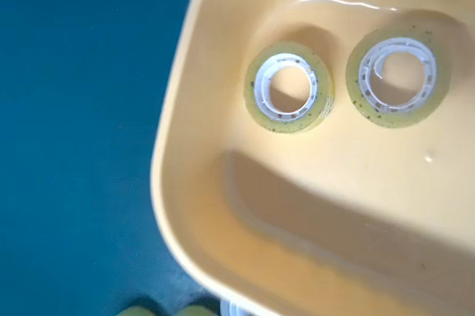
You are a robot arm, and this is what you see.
Tell me how far into the scene the tape roll near <285, 55> sits, measured from the camera. (in centimeters) A rough figure will do.
Answer:
20 centimetres.
Grasp planning: width of the tape roll near <285, 55>, in centimeters? A rough figure will do.
Answer:
Around 4 centimetres across.
